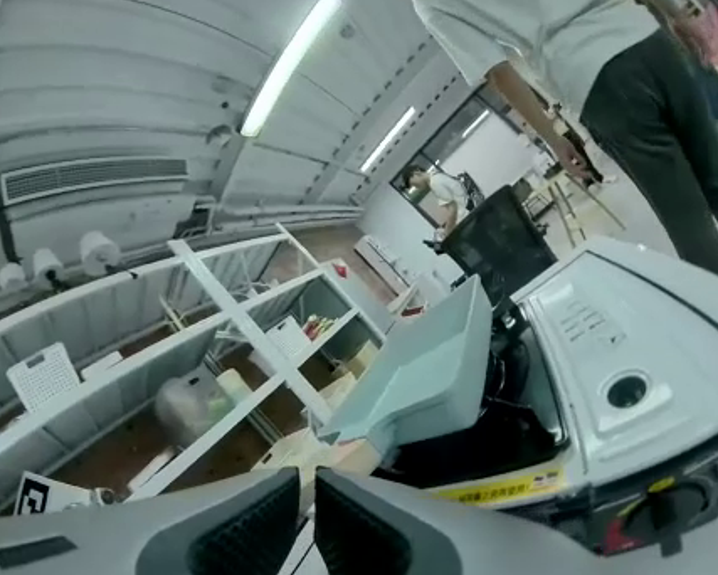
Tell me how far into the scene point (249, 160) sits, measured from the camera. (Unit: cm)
242.4 cm
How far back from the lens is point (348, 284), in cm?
226.6 cm
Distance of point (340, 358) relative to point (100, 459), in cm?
192.3 cm
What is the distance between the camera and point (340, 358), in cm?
221.8 cm
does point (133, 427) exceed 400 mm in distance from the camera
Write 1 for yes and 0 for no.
1
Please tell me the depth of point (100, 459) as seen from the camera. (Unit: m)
0.677 m
